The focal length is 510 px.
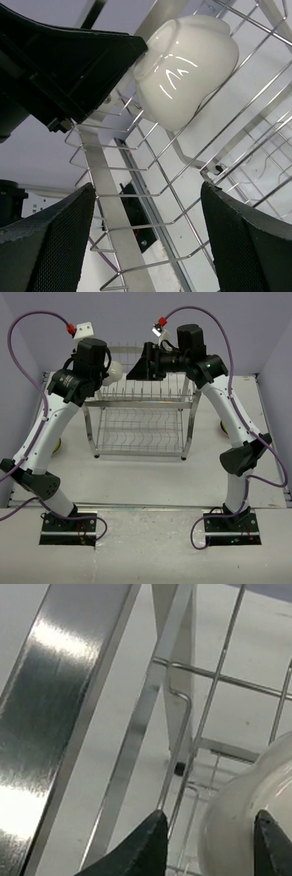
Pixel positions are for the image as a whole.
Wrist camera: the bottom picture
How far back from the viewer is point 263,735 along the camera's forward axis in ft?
1.825

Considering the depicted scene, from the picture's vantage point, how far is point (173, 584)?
0.212m

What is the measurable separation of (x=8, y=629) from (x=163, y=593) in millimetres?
444

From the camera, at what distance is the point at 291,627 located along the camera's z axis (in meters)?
0.604

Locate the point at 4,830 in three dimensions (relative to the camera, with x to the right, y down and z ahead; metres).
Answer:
(-0.030, 0.022, 0.115)

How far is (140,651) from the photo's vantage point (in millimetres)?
605

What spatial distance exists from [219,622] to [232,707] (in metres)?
0.111

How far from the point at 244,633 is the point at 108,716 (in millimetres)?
189

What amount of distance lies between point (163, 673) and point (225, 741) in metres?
0.358

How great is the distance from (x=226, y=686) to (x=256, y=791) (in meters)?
0.434

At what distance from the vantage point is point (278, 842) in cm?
11.4

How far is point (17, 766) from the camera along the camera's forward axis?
12.0cm

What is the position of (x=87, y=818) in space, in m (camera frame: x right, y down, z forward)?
(-0.059, 0.092, 0.537)

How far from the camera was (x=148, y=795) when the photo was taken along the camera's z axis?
0.541 m

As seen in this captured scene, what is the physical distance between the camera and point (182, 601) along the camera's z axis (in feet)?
0.682

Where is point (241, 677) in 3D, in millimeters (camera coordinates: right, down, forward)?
(111, -60, 585)

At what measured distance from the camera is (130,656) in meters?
0.604
